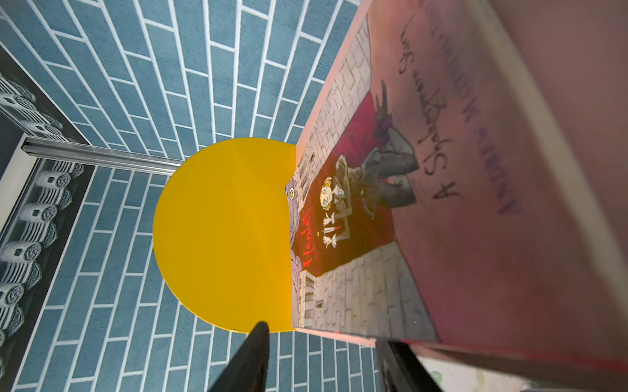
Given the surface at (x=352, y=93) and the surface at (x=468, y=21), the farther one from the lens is the surface at (x=352, y=93).
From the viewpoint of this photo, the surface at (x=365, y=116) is 11 centimetres away.
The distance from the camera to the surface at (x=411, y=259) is 7 centimetres.
